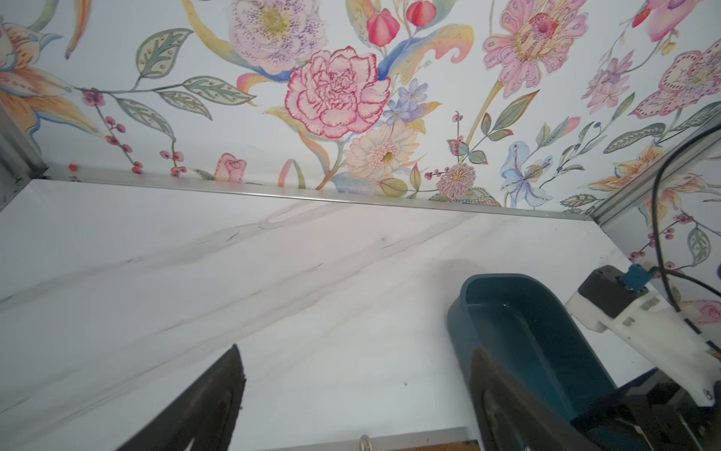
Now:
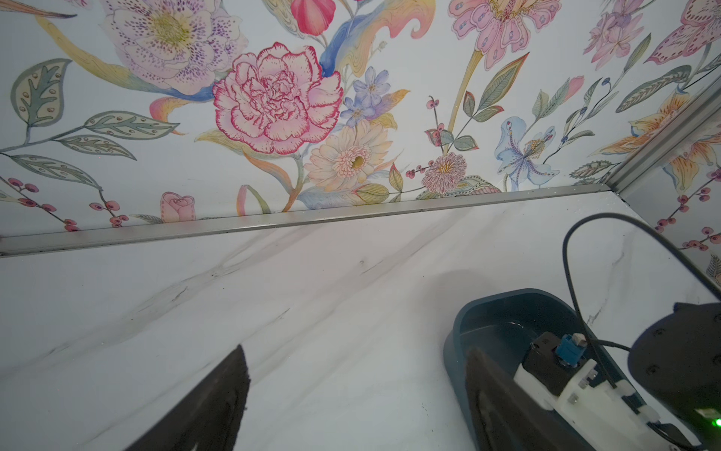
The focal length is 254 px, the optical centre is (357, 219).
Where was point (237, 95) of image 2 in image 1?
[308, 82]
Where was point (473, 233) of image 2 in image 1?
[476, 233]
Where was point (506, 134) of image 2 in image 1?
[512, 156]
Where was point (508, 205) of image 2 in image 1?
[507, 217]
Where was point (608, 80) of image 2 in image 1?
[599, 124]
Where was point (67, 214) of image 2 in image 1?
[138, 157]
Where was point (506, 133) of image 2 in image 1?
[512, 155]
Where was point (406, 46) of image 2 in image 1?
[446, 68]
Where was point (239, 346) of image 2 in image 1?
[281, 284]
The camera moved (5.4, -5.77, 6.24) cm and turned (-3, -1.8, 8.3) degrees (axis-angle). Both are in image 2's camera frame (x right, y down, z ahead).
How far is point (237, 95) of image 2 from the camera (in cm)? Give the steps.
In image 1: (308, 82)
Lens distortion: small, but non-square pixels can throw off triangulation
Depth ≈ 30.1 cm
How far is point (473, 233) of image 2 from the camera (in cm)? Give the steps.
In image 1: (476, 233)
Lens distortion: small
Corrected for the turn = (476, 233) rotated by (3, 1.8, -8.3) degrees = (486, 202)
Parallax in y = 202 - 233 = -31 px
Pixels from centre = 202 - 219 = -17 px
Depth = (focal length · move down - pixels from centre · move ahead) / parallax = (254 · (-5.77) - (-17) · 6.24) / (-31) = (-1465.58 - (-106.08)) / (-31) = -1359.5 / (-31) = 43.9 cm
